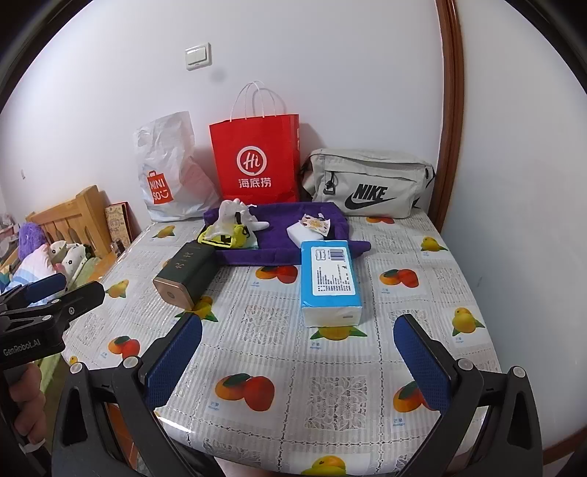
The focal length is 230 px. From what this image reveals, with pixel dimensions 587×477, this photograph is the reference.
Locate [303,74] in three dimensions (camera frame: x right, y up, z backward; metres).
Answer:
(0.015, 0.514, -0.518)

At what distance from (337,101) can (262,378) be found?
27.76 inches

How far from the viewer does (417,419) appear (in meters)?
0.204

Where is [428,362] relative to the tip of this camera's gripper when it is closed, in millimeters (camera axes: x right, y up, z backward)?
(50, -8, 59)

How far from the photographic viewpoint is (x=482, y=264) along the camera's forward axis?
1.570 feet

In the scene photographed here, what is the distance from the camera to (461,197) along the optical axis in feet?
1.881

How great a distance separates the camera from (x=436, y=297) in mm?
370

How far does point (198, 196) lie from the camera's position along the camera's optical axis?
602mm

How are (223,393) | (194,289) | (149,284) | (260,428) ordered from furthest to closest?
(149,284) > (194,289) > (223,393) > (260,428)

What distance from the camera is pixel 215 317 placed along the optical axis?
1.185 feet

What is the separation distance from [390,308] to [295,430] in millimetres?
252

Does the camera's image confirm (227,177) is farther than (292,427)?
Yes

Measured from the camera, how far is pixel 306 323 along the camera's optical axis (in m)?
0.336

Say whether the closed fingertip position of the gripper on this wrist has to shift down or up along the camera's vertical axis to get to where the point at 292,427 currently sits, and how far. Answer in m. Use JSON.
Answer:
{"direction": "down", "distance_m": 0.184}

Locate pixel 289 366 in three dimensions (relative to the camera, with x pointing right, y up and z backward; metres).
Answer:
(-0.012, -0.166, -0.291)

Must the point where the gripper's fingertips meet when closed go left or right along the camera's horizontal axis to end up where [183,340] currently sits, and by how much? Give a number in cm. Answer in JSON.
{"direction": "left", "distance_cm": 5.2}

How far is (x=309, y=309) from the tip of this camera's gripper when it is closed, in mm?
192

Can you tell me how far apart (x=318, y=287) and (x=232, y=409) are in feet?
0.717

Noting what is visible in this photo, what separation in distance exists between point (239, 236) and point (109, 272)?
397 mm

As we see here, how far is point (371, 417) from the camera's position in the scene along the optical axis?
220 mm

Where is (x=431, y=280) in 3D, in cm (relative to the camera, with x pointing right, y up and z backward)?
(27.6, -6.3, -40.7)

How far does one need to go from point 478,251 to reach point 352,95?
58.7 centimetres

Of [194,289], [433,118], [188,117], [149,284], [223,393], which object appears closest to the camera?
[223,393]

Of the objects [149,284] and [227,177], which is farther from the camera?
[227,177]

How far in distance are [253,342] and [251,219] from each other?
30.6 centimetres

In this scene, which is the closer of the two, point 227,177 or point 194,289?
point 194,289

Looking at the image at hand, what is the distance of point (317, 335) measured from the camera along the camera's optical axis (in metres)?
0.332
